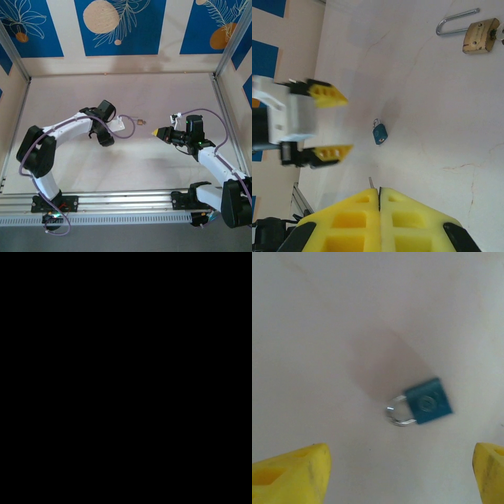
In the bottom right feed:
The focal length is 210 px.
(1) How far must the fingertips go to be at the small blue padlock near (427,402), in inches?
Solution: 1.7in
